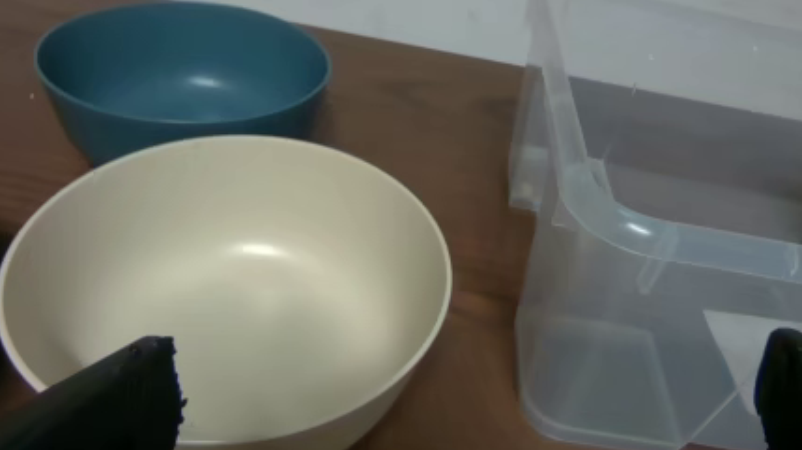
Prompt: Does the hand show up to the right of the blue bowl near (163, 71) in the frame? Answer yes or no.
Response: yes

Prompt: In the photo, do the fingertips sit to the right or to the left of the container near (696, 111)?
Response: left

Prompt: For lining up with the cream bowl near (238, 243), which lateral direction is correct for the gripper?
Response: left

